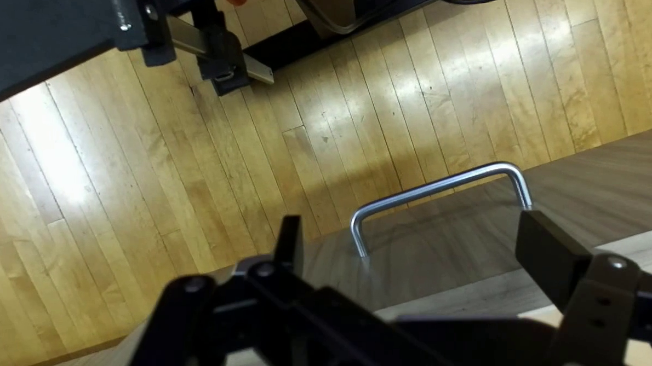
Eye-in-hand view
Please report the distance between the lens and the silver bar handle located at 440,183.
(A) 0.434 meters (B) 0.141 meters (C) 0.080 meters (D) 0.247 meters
D
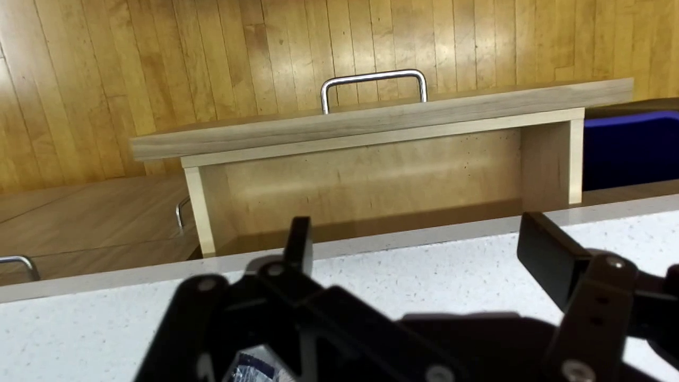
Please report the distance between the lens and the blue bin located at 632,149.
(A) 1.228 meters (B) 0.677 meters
B
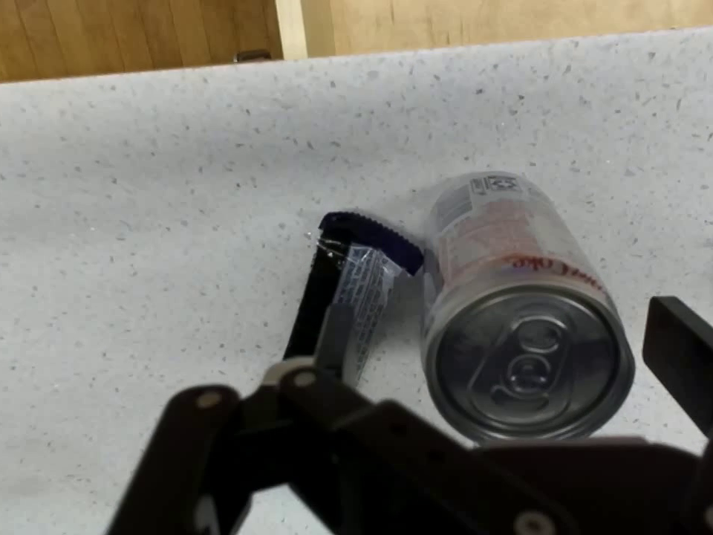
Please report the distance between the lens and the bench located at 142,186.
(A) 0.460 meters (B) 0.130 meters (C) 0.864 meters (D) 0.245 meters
D
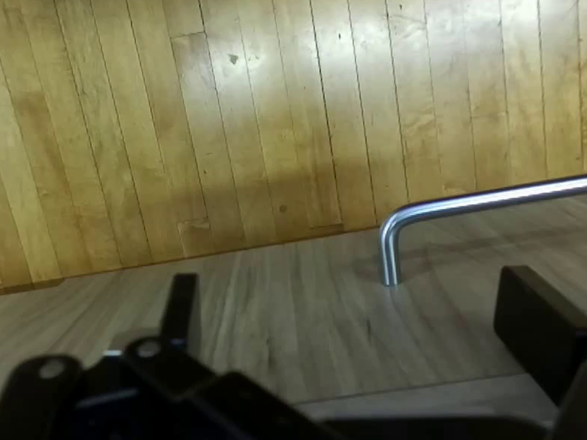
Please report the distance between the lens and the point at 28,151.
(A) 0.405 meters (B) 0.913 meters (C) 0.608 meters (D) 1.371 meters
B
